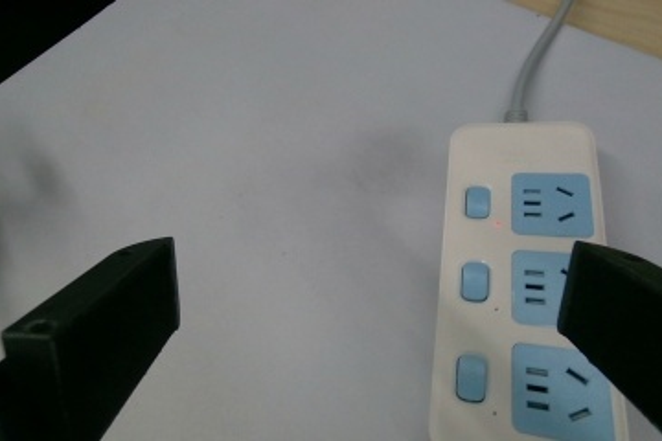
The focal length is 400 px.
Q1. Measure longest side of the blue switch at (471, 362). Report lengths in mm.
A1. 18 mm

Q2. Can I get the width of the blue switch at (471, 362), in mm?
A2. 12 mm

